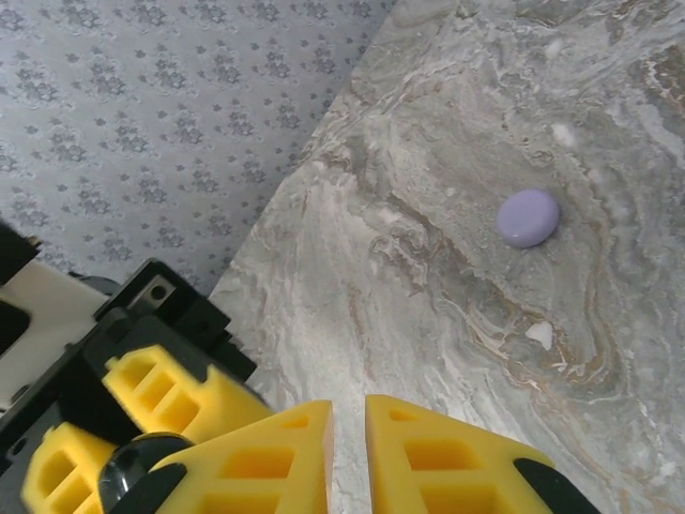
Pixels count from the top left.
The distance between the lens and the point at (397, 59) is 61.7 centimetres.
The distance between the lens and the point at (547, 423) is 28.2 centimetres.
From the lens, the point at (557, 417) is about 27.9 centimetres away.
Of the point at (365, 162) and the point at (186, 125), the more remote from the camera is the point at (186, 125).
The depth of the point at (178, 157) is 68.6 centimetres.
The distance between the lens and the point at (291, 149) is 77.1 centimetres.
